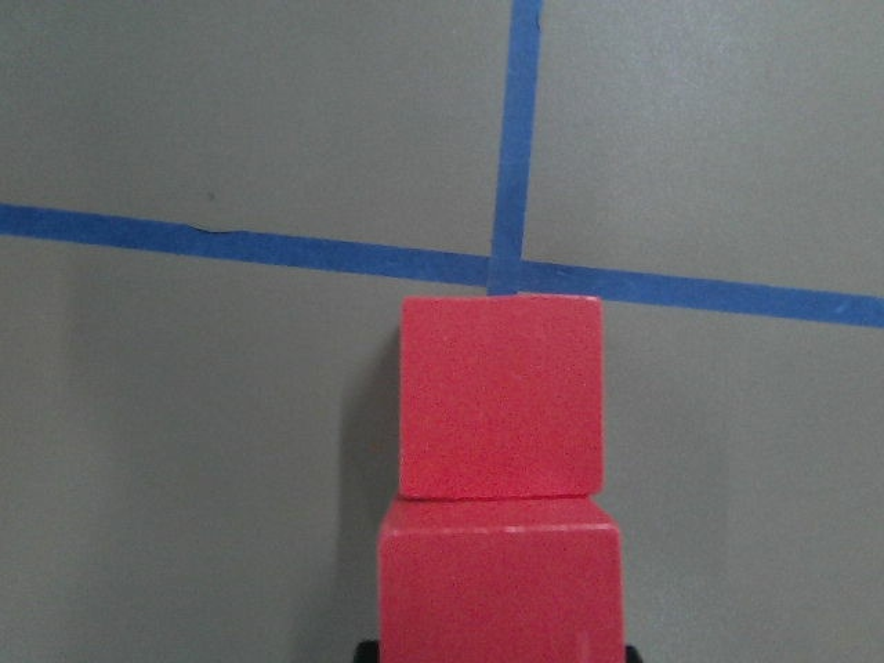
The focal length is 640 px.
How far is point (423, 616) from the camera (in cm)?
13.0
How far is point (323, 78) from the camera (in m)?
0.207
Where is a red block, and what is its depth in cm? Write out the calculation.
Location: (502, 372)
Edge pixels: (401, 397), (601, 397)
Apparent span = 601 - 401 = 200 px
Actual span ≈ 4.9 cm
Distance from the camera = focal length × actual span / apparent span = 640 × 4.9 / 200 = 15.7 cm
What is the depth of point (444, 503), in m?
0.151
